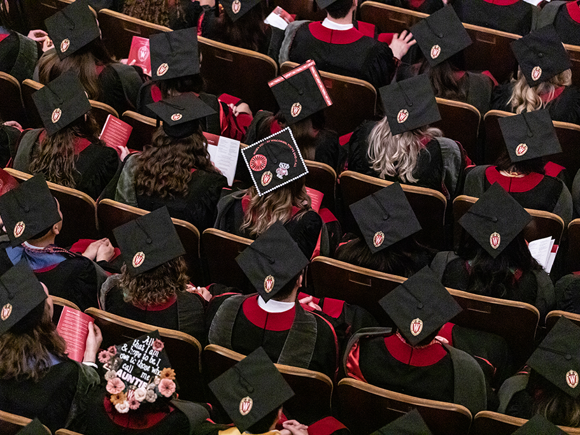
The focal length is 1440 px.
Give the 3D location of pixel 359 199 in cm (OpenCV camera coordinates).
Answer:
(40, -10, 819)

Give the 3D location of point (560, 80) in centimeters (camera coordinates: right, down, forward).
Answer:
(170, -86, 902)

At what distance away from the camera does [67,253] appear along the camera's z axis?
7.20m

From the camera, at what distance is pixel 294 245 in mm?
6746

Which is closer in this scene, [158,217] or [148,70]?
[158,217]

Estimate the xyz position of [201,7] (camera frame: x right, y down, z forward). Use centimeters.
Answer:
(-69, -163, 1119)

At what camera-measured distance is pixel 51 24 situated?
30.9ft

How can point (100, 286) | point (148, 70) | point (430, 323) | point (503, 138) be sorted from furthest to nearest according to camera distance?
point (148, 70) > point (503, 138) > point (100, 286) > point (430, 323)

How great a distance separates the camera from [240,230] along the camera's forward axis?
781 cm

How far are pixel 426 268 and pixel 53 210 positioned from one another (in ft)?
6.26

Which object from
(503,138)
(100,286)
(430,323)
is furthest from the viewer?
(503,138)

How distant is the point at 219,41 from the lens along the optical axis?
10.5 meters

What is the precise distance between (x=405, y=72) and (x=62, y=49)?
7.61 ft

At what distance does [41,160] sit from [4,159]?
911mm

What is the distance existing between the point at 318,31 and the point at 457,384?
4200 mm

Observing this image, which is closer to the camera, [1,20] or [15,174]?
[15,174]

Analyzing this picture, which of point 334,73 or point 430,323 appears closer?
point 430,323

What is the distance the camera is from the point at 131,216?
7.57 m

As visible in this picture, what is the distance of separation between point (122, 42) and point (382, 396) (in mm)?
5710

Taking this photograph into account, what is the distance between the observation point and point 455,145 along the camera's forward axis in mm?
8464

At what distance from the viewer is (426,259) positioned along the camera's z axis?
25.5ft

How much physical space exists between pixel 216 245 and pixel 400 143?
1.44 meters

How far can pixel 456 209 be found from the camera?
7.87m
